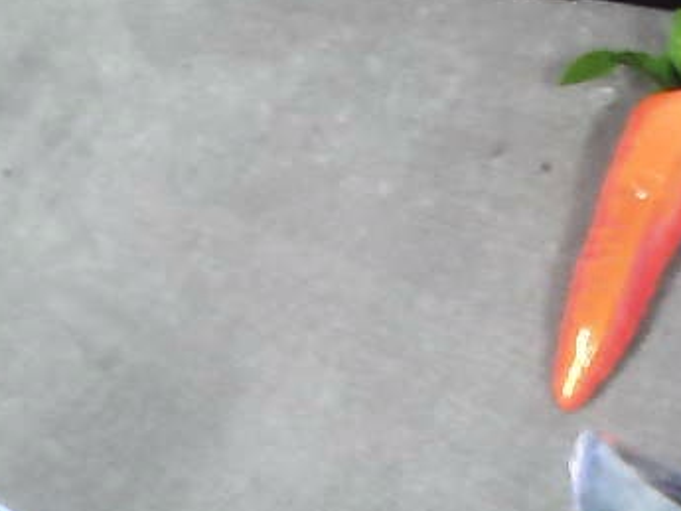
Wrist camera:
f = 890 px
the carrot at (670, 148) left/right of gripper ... right
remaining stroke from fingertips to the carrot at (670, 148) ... 0.240 m
